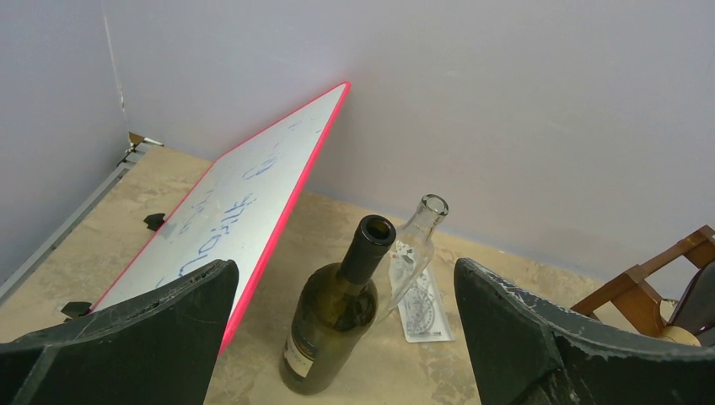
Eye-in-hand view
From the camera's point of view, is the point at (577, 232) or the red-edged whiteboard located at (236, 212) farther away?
The point at (577, 232) is the farther one.

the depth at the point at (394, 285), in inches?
The camera is 16.4 in from the point at (394, 285).

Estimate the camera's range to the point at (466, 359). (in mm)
Around 545 mm.

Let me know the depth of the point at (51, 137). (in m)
I'd say 0.473 m.

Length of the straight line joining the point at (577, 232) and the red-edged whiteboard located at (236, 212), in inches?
Just about 24.1 in.

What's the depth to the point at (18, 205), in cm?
I'd say 44.8 cm.

